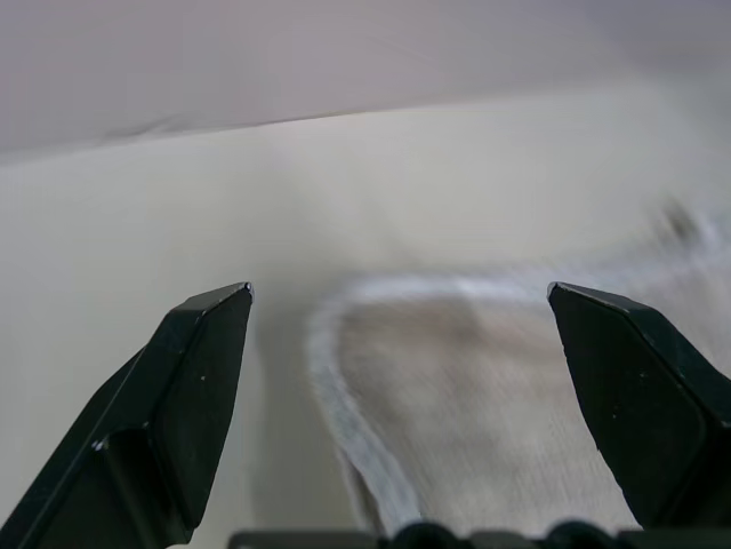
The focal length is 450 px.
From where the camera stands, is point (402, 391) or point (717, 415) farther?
point (402, 391)

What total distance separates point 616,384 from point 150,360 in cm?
7.8

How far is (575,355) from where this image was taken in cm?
9.5

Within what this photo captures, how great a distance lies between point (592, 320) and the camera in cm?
8.7

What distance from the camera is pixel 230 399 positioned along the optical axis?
87 mm

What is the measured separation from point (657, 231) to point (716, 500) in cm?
22.3

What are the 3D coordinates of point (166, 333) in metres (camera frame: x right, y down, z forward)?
(-0.032, 0.009, 0.072)

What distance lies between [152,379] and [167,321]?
0.013m

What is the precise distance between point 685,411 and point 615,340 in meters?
0.018

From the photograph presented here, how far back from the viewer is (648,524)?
0.070m

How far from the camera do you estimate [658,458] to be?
0.223 ft

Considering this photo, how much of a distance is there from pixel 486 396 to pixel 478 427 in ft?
0.042

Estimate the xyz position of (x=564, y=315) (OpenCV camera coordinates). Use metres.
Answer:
(0.044, 0.008, 0.097)

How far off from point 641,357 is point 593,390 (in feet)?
0.062

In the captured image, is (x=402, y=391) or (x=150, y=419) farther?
(x=402, y=391)

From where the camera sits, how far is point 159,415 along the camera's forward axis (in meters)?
0.060

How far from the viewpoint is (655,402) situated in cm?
6.9

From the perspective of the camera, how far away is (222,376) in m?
0.082

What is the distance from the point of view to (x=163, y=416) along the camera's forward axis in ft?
0.202

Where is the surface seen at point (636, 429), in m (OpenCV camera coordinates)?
(0.045, 0.025, 0.073)
